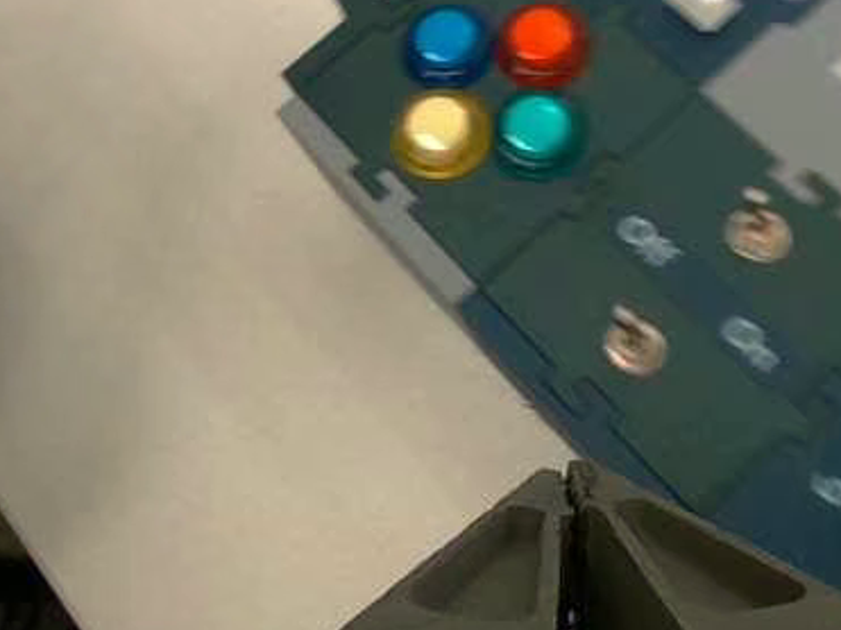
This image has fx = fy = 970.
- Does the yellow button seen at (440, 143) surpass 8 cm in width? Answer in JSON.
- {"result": false}
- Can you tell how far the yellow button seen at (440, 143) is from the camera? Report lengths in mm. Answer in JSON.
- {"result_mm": 321}
